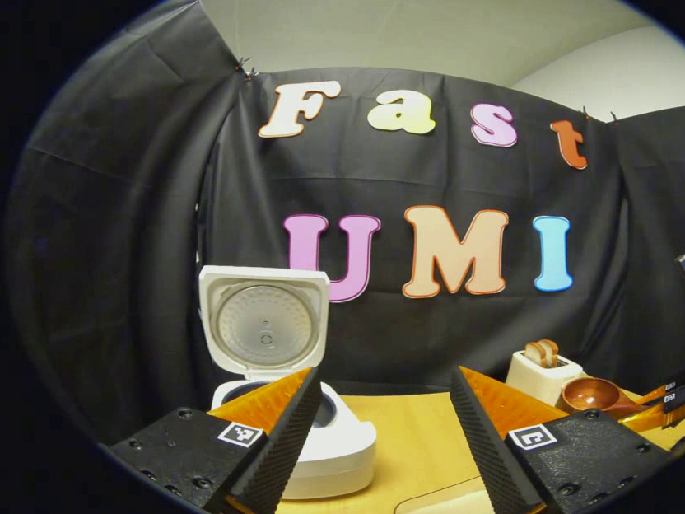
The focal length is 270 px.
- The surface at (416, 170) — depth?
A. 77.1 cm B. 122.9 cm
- A.
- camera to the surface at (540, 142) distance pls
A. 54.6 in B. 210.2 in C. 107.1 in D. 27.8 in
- D.
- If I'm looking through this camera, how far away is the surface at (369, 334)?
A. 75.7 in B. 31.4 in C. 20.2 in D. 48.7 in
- B.
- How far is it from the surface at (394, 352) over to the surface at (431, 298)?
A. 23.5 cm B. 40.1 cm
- A.
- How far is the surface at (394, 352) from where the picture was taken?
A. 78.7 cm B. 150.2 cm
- A.
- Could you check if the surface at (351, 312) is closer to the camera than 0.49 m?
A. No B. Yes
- A.
